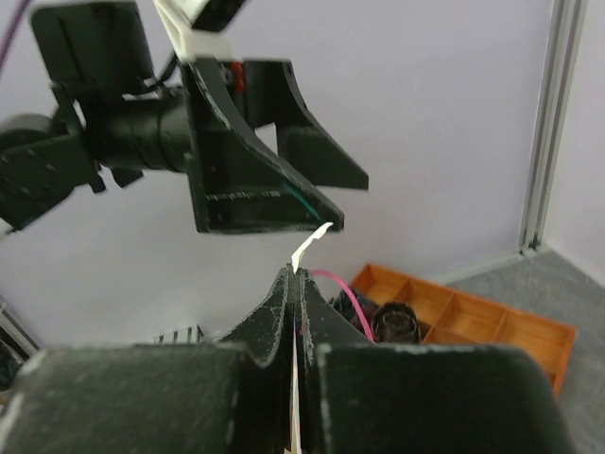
Prompt: what is distance of the surface at [557, 347] to the camera
Response: 0.548 m

Prompt: How far off is the surface at [482, 60] from whoever took this picture?
Response: 0.579 m

Prompt: How far does the surface at [334, 166] lie from the point of view of this shot?
Response: 0.298 m

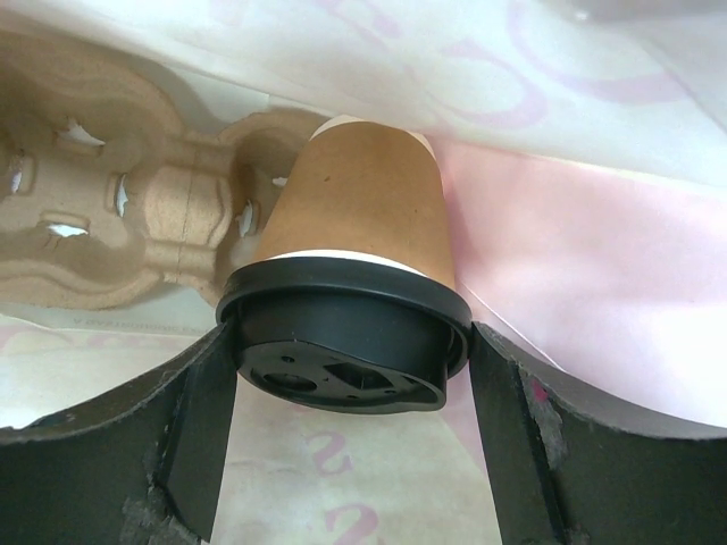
Prompt: what is distance of the surface at [306, 274] to the camera
Response: 0.121 m

Prompt: How far off is the surface at [218, 67] from whoever took this picture?
Response: 0.188 m

Prompt: How far does the surface at [417, 161] lie from the point of view of this shot?
Response: 0.171 m

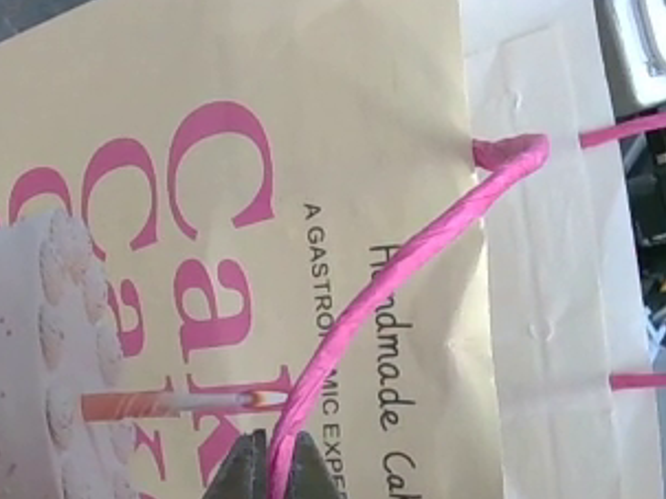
Prompt: what is distance of the surface at [445, 280] to the camera
Response: 0.170 m

Prompt: How far off is the surface at [174, 18] from whoever took this picture?
Response: 0.203 m

Prompt: How far does the surface at [412, 49] lie from the point of view of this shot?
Response: 0.175 m

